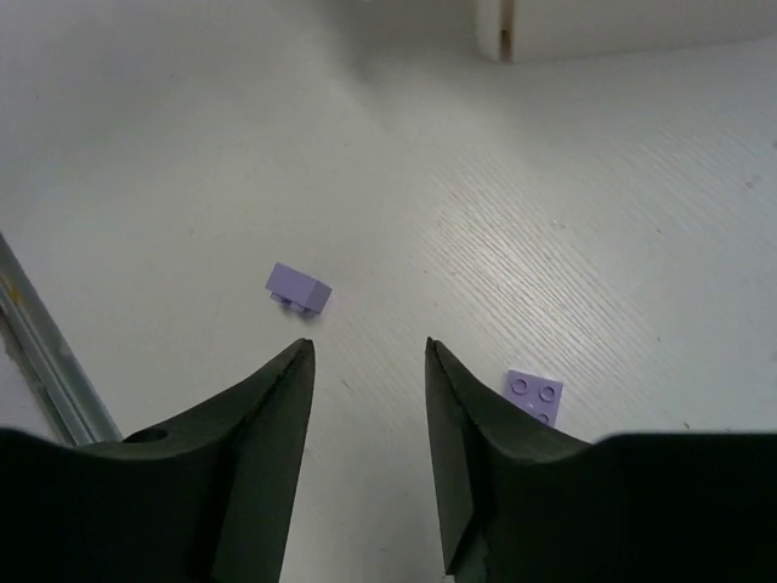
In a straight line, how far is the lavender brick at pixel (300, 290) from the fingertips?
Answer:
About 6.6in
